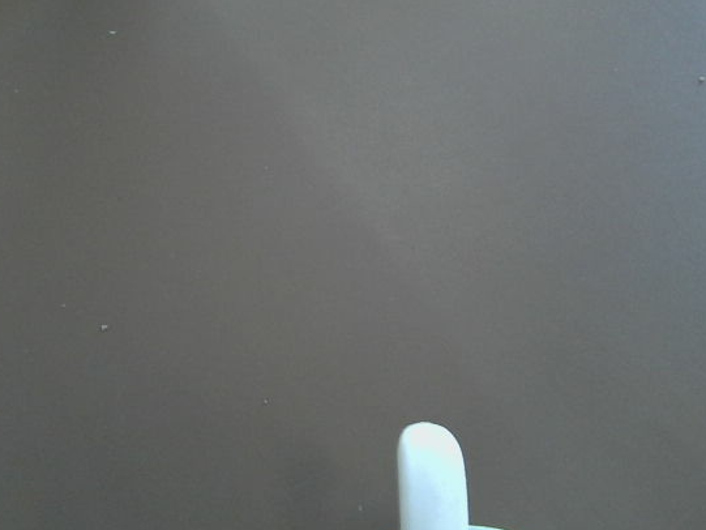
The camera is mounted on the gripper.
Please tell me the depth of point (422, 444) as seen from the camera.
0.139 m.
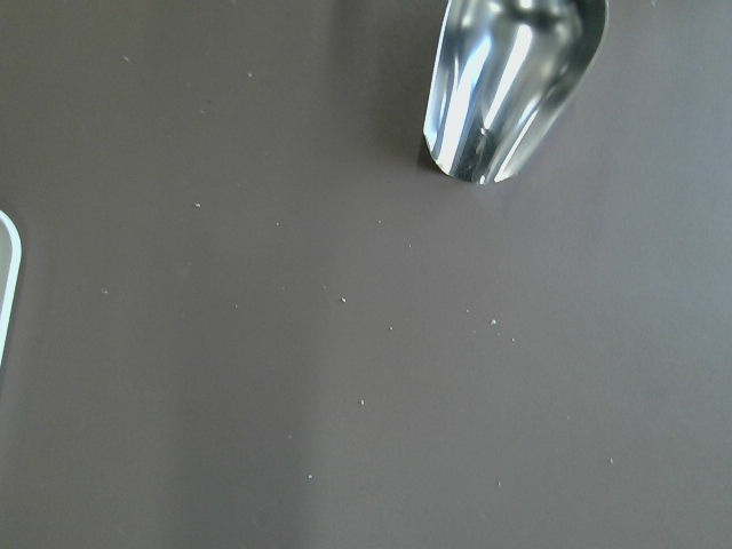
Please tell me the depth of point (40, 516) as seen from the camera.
0.354 m.
